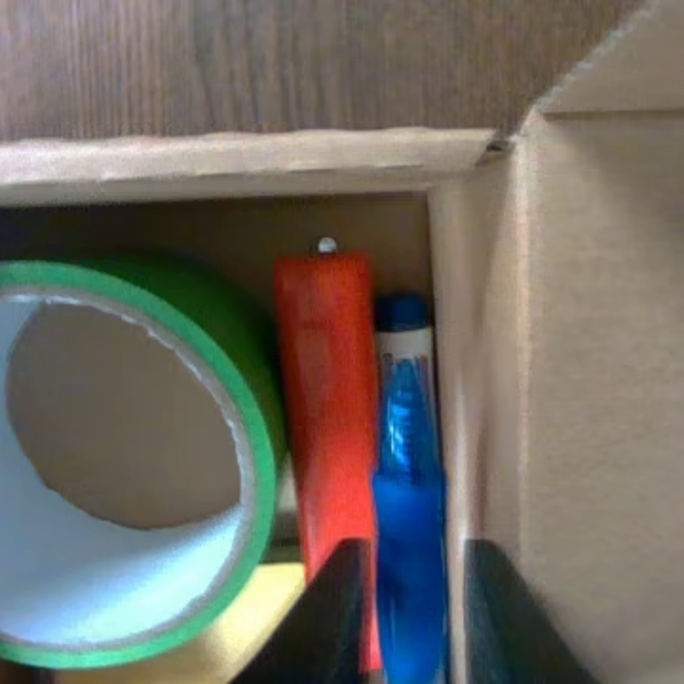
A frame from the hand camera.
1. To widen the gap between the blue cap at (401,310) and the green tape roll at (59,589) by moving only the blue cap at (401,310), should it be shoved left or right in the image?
right
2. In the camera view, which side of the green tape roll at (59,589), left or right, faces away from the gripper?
left
